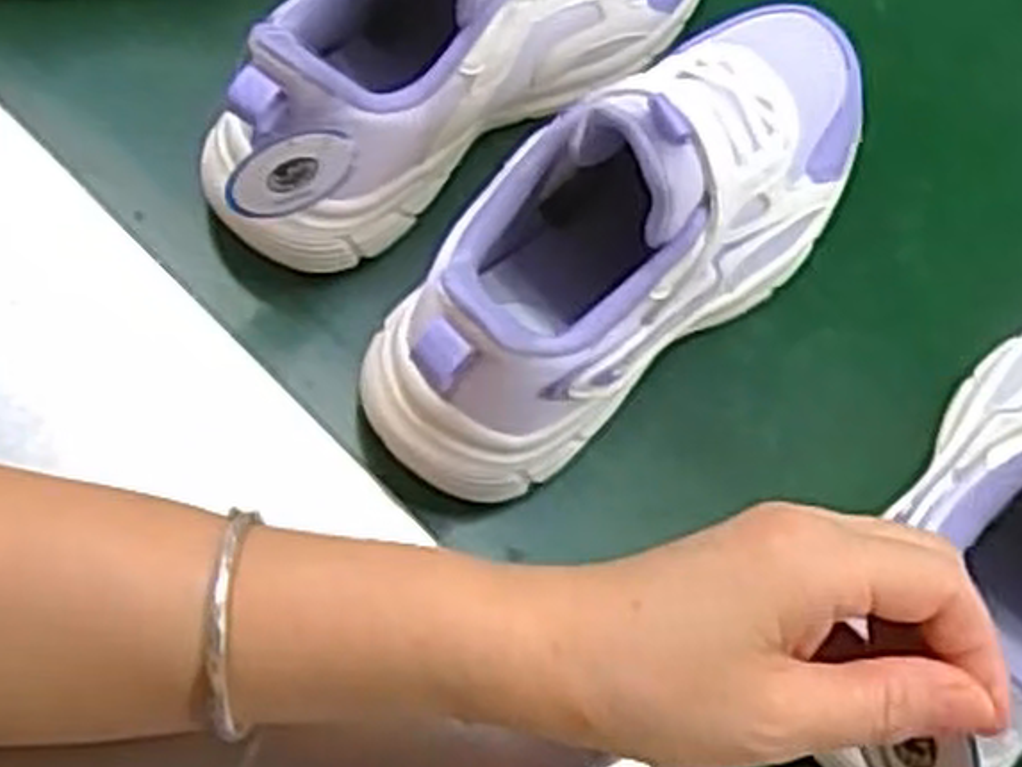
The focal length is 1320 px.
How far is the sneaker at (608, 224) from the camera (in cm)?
48.7
